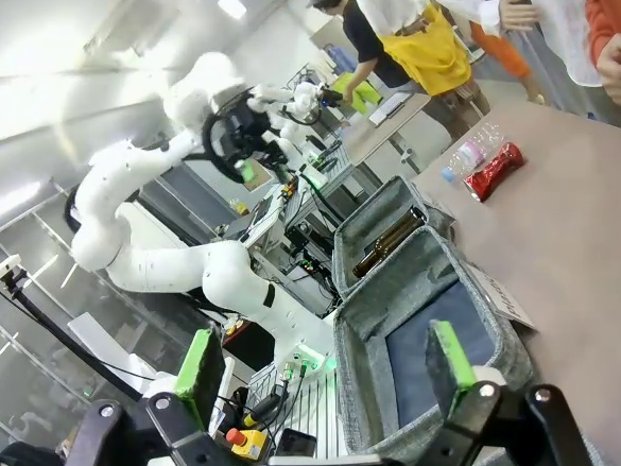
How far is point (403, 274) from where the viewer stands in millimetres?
597

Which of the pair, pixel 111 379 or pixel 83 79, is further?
pixel 83 79

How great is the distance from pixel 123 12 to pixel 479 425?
10.214ft

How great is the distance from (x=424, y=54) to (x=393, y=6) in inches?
14.21

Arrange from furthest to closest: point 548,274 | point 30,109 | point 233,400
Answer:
point 30,109 → point 233,400 → point 548,274

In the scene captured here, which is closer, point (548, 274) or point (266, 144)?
point (548, 274)

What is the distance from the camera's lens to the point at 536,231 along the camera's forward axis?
1.682 feet

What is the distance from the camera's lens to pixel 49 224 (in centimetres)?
337.6

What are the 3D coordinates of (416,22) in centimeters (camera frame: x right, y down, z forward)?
(66.2, -131.7, 210.7)

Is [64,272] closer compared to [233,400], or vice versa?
[233,400]

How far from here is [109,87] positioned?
125.16 inches

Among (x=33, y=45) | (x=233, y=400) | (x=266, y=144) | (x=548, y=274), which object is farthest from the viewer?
(x=33, y=45)

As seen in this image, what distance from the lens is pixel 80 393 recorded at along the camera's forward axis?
8.583 ft

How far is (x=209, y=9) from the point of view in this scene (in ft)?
11.150

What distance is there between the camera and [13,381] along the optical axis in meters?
2.196

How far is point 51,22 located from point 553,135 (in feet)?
8.463

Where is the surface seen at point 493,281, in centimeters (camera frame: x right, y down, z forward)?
(24.7, 6.6, 47.9)

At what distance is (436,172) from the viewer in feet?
3.069

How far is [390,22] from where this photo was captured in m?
2.094

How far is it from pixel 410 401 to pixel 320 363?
19.61 inches

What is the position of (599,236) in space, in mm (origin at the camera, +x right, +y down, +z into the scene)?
(377, 4, 404)

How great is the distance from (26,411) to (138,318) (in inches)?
68.76

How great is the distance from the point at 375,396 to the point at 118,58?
341.4 cm
